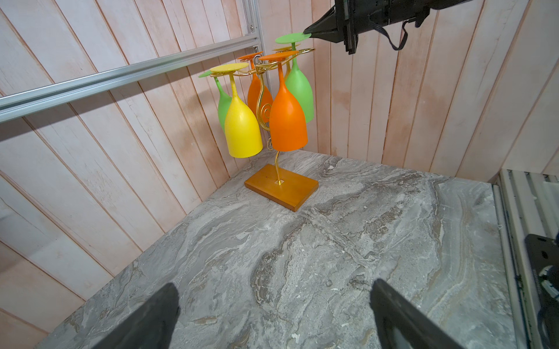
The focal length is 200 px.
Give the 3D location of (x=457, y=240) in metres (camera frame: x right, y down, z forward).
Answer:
(0.374, 0.115, 0.396)

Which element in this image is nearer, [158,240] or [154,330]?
[154,330]

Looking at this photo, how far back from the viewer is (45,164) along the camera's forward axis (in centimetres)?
38.1

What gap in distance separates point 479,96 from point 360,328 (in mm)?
572

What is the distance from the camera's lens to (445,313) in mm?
313

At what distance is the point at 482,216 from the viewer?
0.426 m

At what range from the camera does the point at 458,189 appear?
49.4 centimetres

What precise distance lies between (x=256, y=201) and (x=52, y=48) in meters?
0.519

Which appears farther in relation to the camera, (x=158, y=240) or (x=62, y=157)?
(x=158, y=240)

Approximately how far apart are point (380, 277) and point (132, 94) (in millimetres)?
662

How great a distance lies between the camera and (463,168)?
0.569 metres

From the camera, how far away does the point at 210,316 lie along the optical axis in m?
0.373

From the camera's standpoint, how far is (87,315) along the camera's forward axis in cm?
42.0

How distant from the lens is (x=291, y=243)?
1.518 ft

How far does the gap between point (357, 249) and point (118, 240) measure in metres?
0.582

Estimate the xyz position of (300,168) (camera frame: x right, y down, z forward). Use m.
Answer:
(0.094, -0.036, 0.691)

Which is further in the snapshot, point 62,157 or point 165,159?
point 165,159
